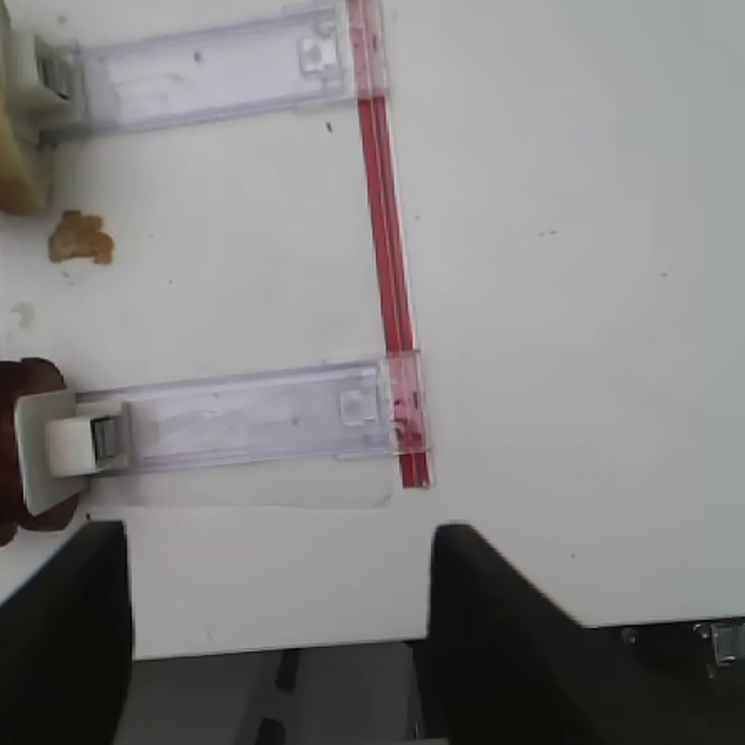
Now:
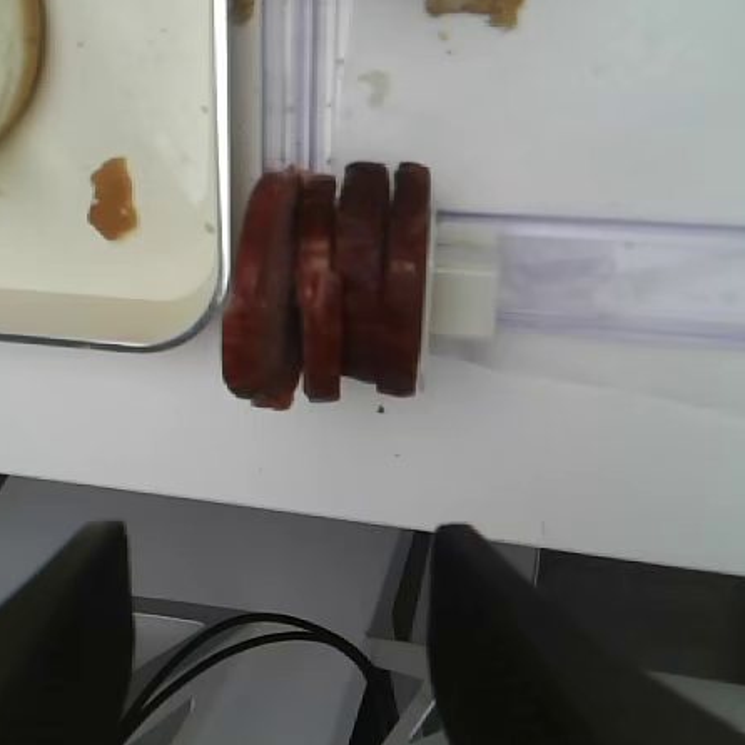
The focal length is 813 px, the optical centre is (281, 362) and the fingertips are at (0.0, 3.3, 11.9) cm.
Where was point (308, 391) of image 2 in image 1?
out of view
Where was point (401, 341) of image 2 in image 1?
[14, 481]
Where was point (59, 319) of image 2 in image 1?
out of view
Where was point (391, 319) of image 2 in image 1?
[7, 466]
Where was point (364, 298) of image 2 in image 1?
out of view
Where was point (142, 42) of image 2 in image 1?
out of view
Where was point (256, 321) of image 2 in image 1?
out of view
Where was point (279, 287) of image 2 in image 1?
out of view
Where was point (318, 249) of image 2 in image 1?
out of view
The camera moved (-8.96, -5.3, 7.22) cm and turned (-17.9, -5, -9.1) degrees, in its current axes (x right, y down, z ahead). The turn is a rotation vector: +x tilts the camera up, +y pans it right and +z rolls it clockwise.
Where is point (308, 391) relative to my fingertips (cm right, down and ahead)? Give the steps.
In image 1: out of view, so can't triangulate
Depth by eye ≈ 21.4 cm
Right of the camera = (x - centre x) · depth / focal length = (308 - 281) · 21.4 / 813 = 0.7 cm
Down from the camera = (y - centre y) · depth / focal length = (391 - 362) · 21.4 / 813 = 0.8 cm
Offset = (right, down, depth) - fingertips = (0.7, 0.8, 21.4) - (0.0, 3.3, 11.9) = (0.7, -2.5, 9.5) cm
Would the fingertips close on that exact spot? no
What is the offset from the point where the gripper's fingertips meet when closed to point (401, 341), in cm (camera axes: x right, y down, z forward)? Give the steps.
In image 1: (14, 481)
Lens distortion: small
Without the rotation = (14, 481) rotated by (17.9, 5, 9.1) degrees = (93, 188)
Disparity in x = 93 - 401 = -308 px
Pixels from centre = 93 - 281 = -188 px
Depth = (focal length · move right - pixels from centre · move ahead) / disparity = (813 · (-8.96) - (-188) · 7.22) / (-308) = (-7284.48 - (-1357.36)) / (-308) = -5927.12 / (-308) = 19.2 cm
Right of the camera = (x - centre x) · depth / focal length = (401 - 281) · 19.2 / 813 = 2.8 cm
Down from the camera = (y - centre y) · depth / focal length = (341 - 362) · 19.2 / 813 = -0.5 cm
Offset = (right, down, depth) - fingertips = (2.8, -0.5, 19.2) - (0.0, 3.3, 11.9) = (2.8, -3.8, 7.3) cm
Would the fingertips close on that exact spot? no
